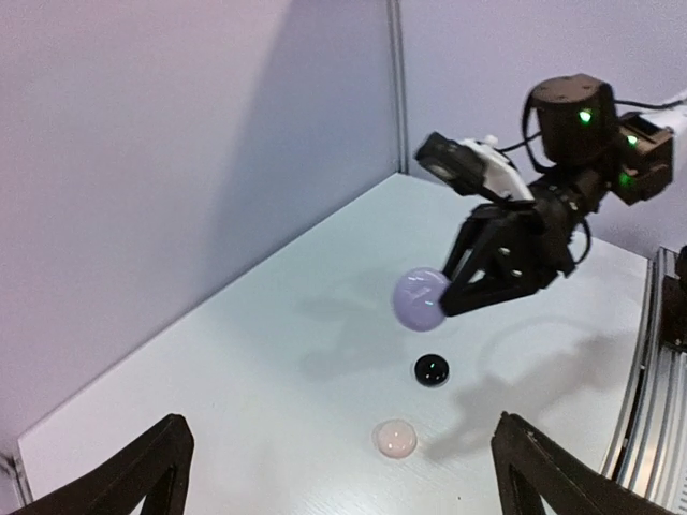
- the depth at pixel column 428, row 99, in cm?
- 88.0 centimeters.
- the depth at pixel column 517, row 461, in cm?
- 8.1 centimeters.
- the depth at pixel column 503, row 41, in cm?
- 65.8 centimeters.
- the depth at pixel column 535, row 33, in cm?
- 60.0 centimeters.
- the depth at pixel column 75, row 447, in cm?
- 41.7 centimeters.
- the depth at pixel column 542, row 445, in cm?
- 7.2 centimeters.
